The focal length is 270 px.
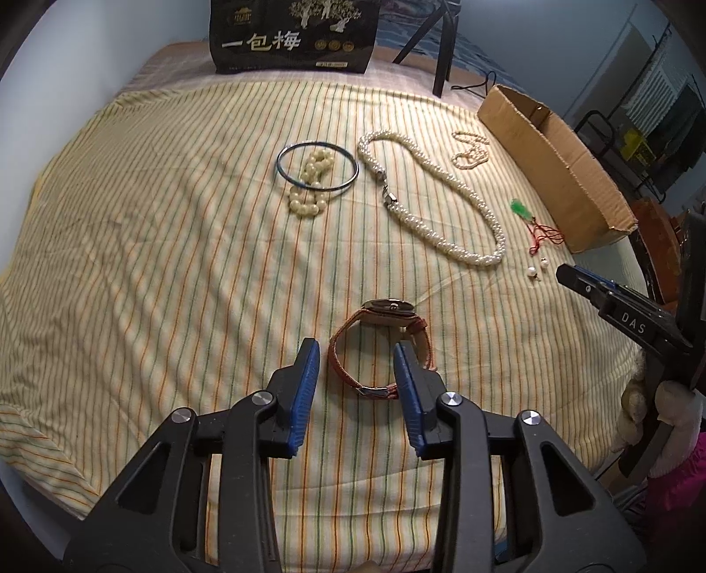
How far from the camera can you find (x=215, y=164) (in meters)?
0.198

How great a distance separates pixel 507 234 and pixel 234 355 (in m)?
0.246

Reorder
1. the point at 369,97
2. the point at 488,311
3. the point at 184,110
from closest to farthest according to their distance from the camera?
the point at 488,311 < the point at 184,110 < the point at 369,97

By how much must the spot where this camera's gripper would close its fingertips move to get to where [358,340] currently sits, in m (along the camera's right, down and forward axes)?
(0.003, 0.003, 0.033)

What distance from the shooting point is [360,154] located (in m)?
0.232

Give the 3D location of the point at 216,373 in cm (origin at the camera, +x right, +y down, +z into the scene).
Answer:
(-8.1, 5.6, 13.8)

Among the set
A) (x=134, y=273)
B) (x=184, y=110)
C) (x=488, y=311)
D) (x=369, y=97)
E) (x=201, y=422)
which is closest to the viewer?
(x=201, y=422)

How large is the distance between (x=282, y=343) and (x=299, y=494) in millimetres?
94

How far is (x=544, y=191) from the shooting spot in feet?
0.845

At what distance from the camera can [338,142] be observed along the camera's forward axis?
237 mm

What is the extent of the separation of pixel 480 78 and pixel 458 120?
13.39 inches

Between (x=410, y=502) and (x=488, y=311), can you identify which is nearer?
(x=410, y=502)

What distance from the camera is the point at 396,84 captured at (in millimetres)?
327

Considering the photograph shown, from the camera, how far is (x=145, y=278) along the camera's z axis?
0.488ft

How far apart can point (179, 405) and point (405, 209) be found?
20.8 cm

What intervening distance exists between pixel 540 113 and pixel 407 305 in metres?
0.459

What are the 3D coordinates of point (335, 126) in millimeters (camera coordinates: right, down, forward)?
(-19, -155, 246)

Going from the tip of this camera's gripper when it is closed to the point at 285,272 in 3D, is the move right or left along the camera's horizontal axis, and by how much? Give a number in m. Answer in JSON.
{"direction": "left", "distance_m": 0.044}

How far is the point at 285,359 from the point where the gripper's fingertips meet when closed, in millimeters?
46

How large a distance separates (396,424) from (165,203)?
0.757ft

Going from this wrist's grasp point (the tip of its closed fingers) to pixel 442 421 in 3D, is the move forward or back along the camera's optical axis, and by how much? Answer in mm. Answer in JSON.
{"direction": "back", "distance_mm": 65}

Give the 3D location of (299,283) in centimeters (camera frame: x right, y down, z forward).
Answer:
(-3.5, 0.3, 17.1)

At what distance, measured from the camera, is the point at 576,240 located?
0.746 ft

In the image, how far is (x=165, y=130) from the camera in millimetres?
205

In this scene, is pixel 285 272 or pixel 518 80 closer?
pixel 285 272

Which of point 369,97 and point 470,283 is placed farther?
point 369,97

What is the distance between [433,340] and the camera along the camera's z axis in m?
0.172
